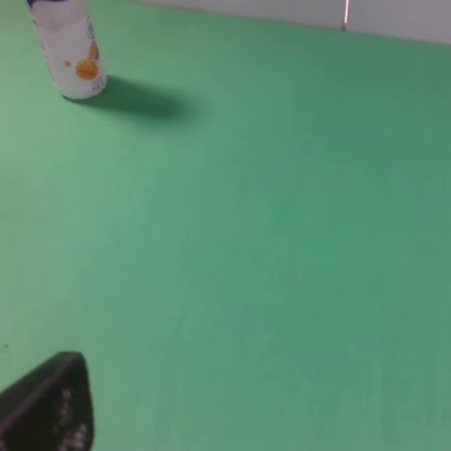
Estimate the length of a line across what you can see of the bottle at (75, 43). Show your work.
Real size: about 4.6 cm
Edges: (44, 53), (95, 38)
Size in pixels = sqrt((95 - 44)^2 + (53 - 38)^2) = 53 px
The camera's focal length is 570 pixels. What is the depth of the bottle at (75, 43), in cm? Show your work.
Distance = focal length * real size / size in pixels = 570 * 4.6 / 53 = 49.5 cm
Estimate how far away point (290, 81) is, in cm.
59.4
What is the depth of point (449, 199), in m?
0.492
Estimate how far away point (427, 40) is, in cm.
63.9
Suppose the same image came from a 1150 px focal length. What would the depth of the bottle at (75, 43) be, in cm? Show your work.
Distance = focal length * real size / size in pixels = 1150 * 4.6 / 53 = 99.8 cm
